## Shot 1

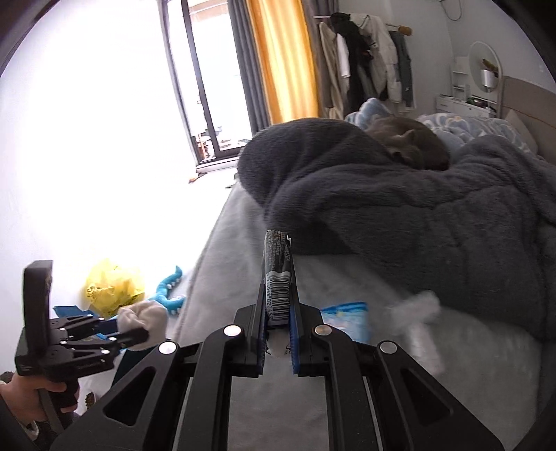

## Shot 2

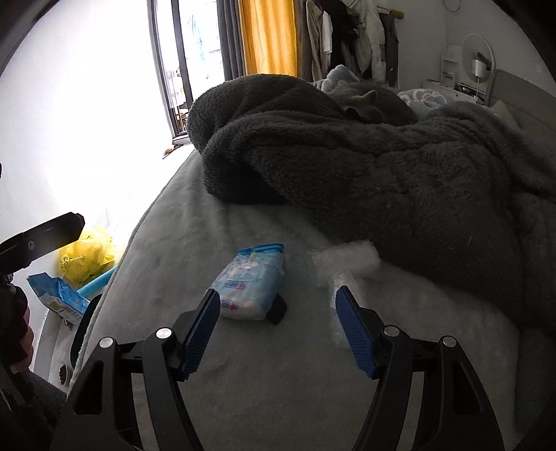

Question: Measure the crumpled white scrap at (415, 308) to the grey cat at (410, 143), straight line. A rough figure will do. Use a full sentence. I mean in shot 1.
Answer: Between the crumpled white scrap at (415, 308) and the grey cat at (410, 143), the distance is 1ft.

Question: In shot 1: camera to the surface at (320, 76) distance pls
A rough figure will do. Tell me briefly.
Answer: The depth of the surface at (320, 76) is 4ft.

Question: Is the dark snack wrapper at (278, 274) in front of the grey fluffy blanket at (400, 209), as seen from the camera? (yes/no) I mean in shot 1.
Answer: Yes

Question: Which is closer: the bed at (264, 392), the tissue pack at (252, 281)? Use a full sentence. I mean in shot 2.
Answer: Between the bed at (264, 392) and the tissue pack at (252, 281), the lens is nearest to the bed.

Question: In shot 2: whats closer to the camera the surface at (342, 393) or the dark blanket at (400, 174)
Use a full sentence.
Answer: Of the surface at (342, 393) and the dark blanket at (400, 174), the shallower in depth is the surface at (342, 393).

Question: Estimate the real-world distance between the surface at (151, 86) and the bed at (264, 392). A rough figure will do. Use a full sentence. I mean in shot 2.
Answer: The distance separating the surface at (151, 86) and the bed at (264, 392) is roughly 8ft.

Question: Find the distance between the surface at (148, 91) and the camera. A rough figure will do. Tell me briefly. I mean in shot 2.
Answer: The surface at (148, 91) sits 5ft from the camera.

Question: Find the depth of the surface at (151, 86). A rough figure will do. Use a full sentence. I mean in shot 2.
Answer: The photo places the surface at (151, 86) at a depth of 5ft.

